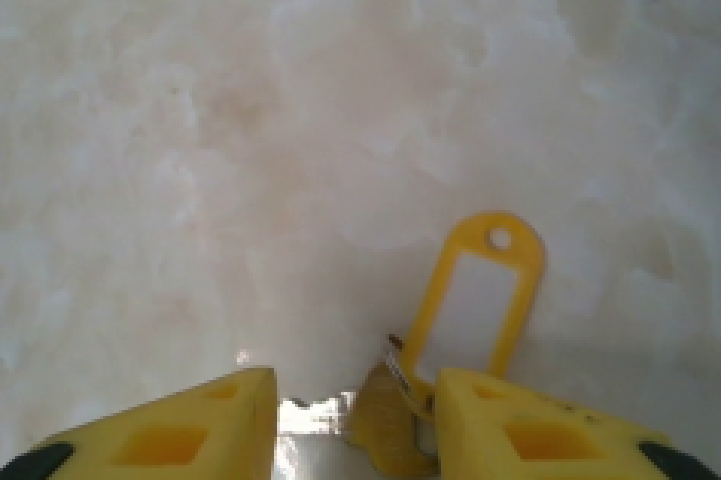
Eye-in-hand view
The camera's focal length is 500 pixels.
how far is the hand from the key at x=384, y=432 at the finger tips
2.4 centimetres

